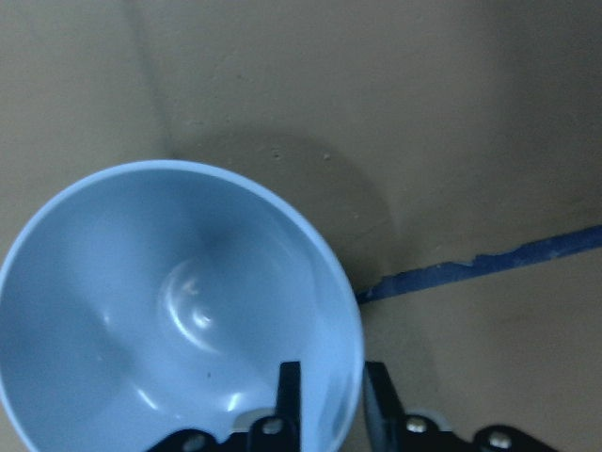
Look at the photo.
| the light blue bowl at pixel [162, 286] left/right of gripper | Left. |
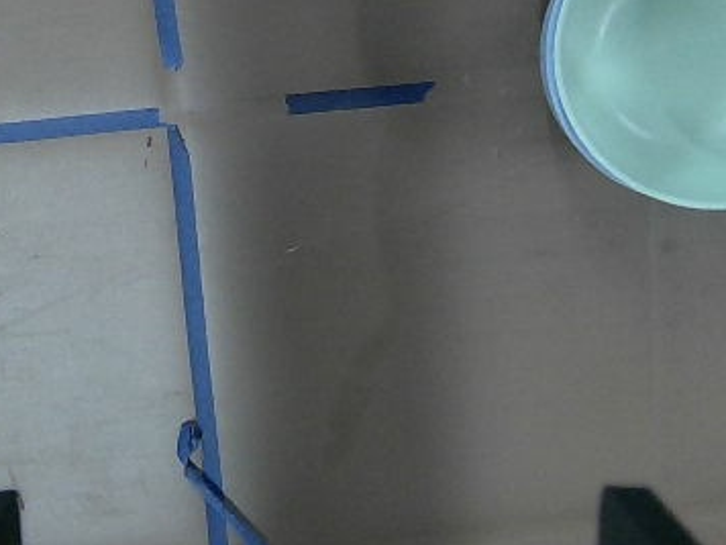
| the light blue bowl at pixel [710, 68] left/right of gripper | Right. |
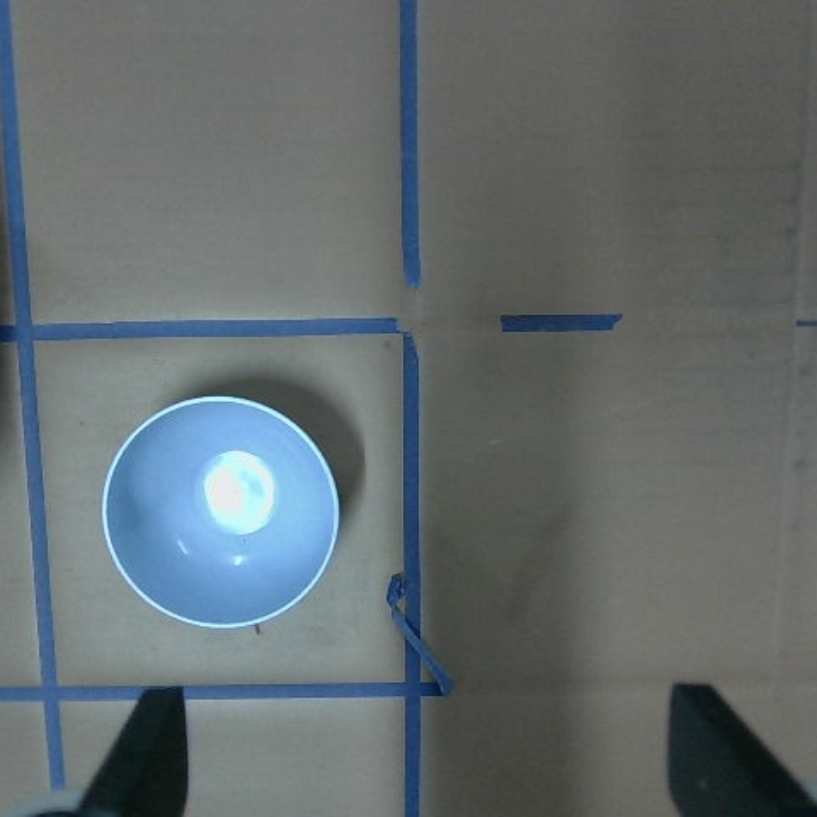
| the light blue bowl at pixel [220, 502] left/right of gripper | Left. |
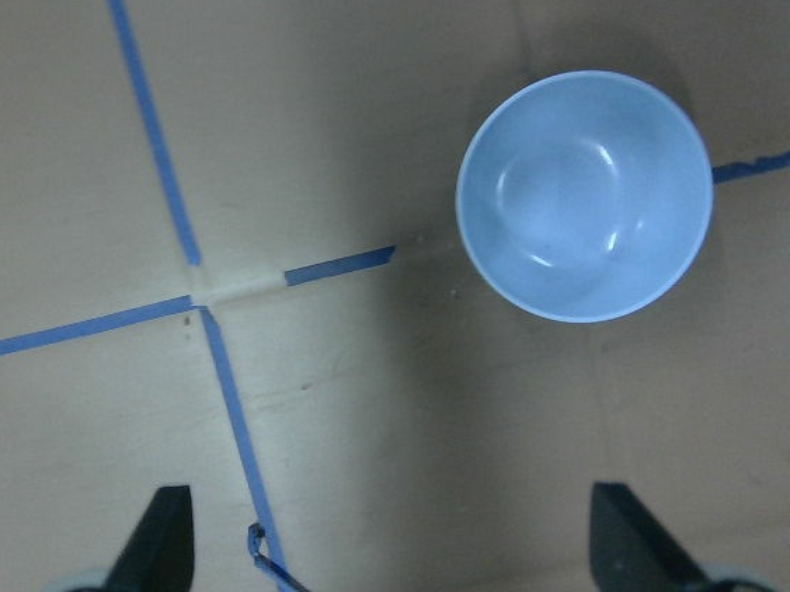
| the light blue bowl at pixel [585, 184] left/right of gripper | Right. |
